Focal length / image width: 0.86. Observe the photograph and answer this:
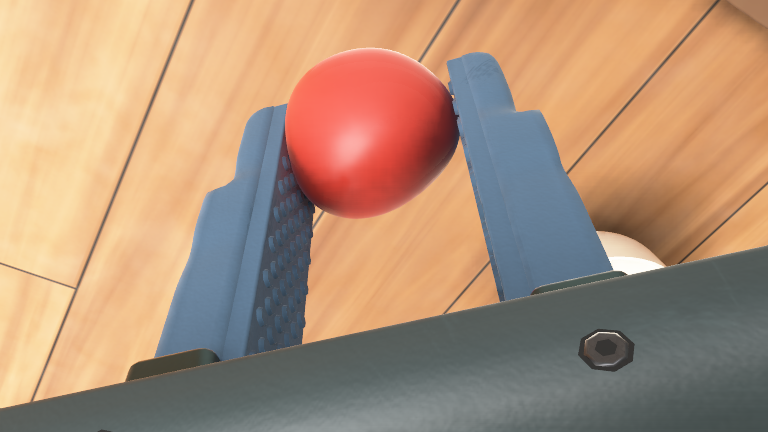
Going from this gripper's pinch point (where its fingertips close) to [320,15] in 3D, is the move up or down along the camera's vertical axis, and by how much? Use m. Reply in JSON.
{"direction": "up", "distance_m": 0.092}

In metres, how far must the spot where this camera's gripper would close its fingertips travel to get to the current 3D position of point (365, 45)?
0.251

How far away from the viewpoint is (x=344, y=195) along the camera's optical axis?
0.417ft

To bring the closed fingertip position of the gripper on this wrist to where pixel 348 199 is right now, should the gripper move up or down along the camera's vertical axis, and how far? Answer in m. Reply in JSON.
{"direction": "down", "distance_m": 0.019}

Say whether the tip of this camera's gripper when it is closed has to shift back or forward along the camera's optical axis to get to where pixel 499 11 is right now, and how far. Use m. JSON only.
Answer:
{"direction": "forward", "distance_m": 0.228}

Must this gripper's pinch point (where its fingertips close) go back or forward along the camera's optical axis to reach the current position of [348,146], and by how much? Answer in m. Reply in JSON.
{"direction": "back", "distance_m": 0.029}

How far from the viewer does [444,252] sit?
489 mm

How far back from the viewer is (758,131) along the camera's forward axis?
0.433 m

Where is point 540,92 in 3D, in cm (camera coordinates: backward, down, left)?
(-41.1, -7.7, -9.7)

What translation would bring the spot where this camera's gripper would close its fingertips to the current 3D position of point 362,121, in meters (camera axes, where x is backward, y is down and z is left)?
(0.029, 0.005, 0.003)

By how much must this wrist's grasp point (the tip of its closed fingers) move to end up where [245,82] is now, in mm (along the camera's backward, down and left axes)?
(-250, -59, 83)

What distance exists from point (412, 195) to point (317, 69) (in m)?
0.032

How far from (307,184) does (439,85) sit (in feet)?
0.110

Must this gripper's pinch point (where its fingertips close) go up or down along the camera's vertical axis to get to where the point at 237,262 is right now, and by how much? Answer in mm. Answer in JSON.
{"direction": "down", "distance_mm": 30}

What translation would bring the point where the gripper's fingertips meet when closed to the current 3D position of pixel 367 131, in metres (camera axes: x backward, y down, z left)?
(0.029, 0.007, 0.002)

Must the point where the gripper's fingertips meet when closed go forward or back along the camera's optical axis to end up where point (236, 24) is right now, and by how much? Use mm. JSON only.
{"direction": "forward", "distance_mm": 228}

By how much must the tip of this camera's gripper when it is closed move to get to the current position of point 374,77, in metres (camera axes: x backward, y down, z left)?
(0.025, -0.004, 0.000)

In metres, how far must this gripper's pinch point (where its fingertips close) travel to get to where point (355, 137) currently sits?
0.030

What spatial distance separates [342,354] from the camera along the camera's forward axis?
0.067 metres
